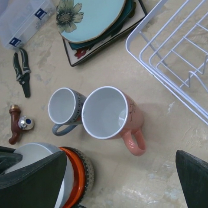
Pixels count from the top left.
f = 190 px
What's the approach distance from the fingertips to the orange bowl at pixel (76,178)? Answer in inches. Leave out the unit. 2.8
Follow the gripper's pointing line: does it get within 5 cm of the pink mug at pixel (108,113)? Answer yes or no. no
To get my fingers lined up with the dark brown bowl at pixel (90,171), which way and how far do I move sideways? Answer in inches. 2.2 to the left
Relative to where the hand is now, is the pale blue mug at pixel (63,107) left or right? left
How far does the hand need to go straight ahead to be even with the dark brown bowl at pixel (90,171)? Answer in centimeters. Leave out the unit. 9.1
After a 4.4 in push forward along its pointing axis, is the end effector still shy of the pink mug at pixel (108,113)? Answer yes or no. yes
